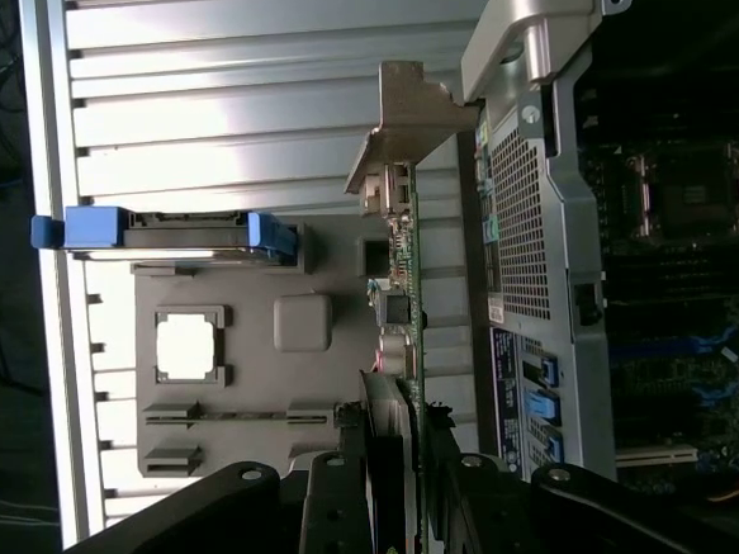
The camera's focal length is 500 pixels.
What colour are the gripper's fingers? Black
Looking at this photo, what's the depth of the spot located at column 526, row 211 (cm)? 28.5
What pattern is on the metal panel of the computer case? It has a grid of many small holes.
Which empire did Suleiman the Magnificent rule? The Ottoman Empire
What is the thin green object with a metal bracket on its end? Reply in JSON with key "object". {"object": "computer expansion card"}
